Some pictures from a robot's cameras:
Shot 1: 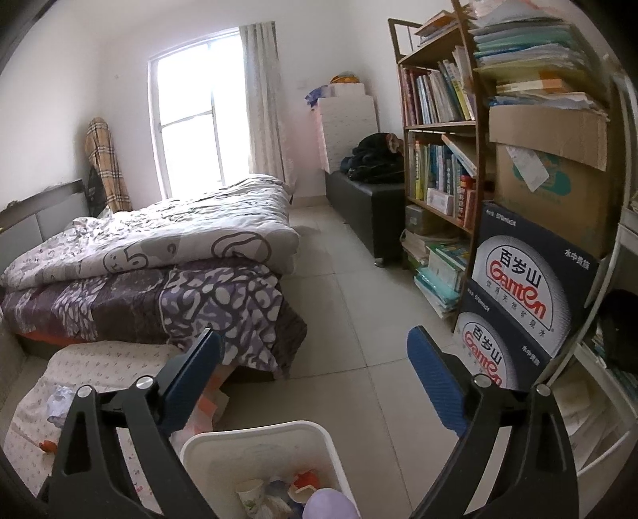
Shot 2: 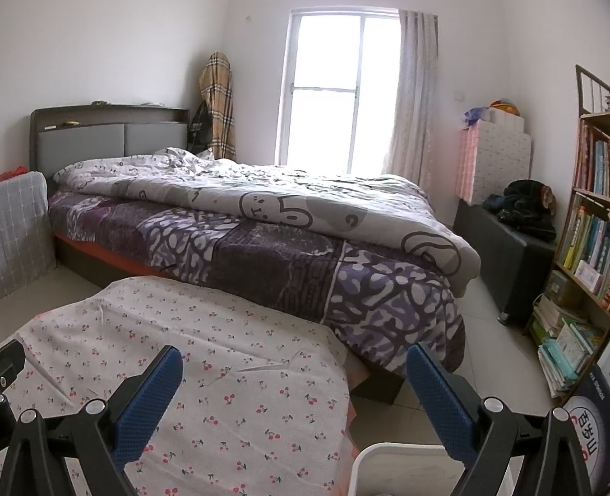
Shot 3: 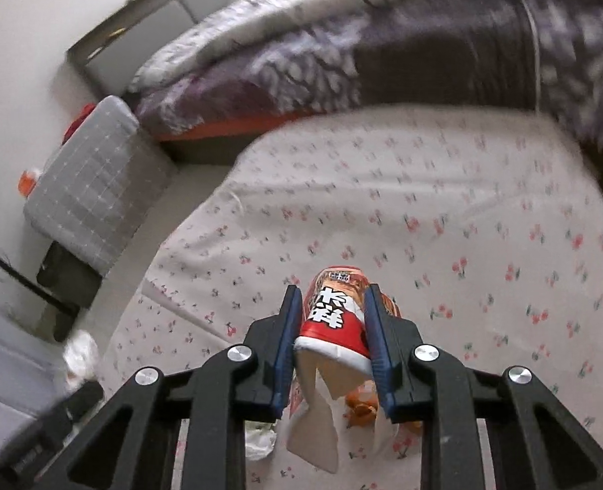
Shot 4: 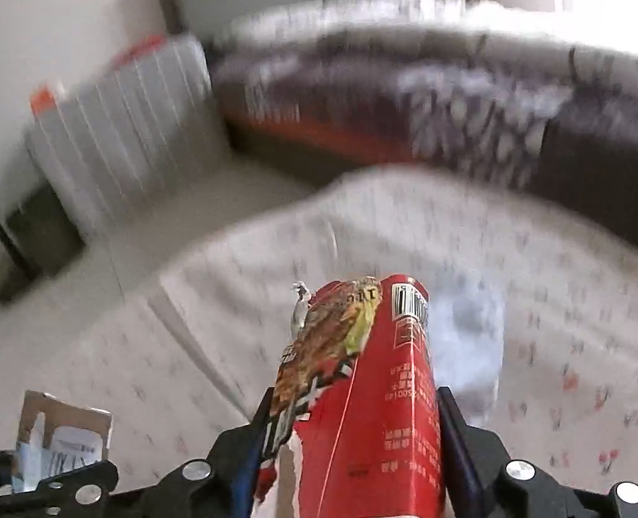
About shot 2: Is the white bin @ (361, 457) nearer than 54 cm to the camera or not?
yes
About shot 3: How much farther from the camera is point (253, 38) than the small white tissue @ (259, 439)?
47.8 cm
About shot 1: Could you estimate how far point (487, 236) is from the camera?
52.1 cm
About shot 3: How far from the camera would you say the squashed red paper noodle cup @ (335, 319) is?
10.1 cm
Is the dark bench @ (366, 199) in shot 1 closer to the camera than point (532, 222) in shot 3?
no
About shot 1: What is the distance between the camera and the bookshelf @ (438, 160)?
76.2 cm
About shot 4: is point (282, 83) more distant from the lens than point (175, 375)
yes
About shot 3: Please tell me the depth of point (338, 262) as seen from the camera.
30.0 cm
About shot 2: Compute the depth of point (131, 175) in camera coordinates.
136.9 cm
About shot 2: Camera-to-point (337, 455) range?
24.5 cm
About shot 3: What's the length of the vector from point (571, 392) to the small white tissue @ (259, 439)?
24.0 cm
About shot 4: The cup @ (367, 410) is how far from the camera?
8.6 cm
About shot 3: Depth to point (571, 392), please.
13.1 cm
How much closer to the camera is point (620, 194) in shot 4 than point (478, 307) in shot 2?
81.9 cm
